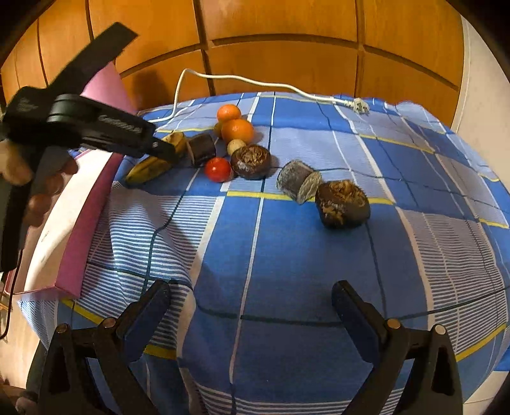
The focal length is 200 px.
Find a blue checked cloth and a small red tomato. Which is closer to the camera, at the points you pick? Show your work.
Blue checked cloth: at (250, 336), depth ~ 10.0 cm
Small red tomato: at (216, 167), depth ~ 18.2 cm
Comparison: 10.0 < 18.2
Closer to the camera: blue checked cloth
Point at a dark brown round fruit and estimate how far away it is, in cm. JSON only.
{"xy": [342, 205], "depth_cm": 13.5}
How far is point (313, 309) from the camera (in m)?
0.11
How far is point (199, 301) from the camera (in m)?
0.12
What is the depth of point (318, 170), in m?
0.20
